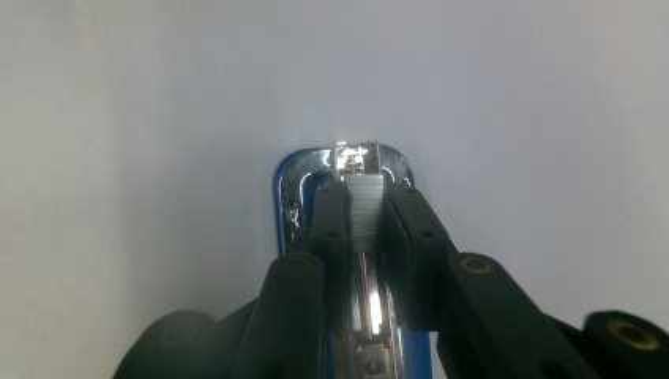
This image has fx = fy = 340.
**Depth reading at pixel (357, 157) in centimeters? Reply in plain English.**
Maybe 12.8 cm.

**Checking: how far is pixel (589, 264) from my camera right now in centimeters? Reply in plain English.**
Estimated at 15.3 cm.

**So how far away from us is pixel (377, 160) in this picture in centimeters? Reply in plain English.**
12.4 cm.

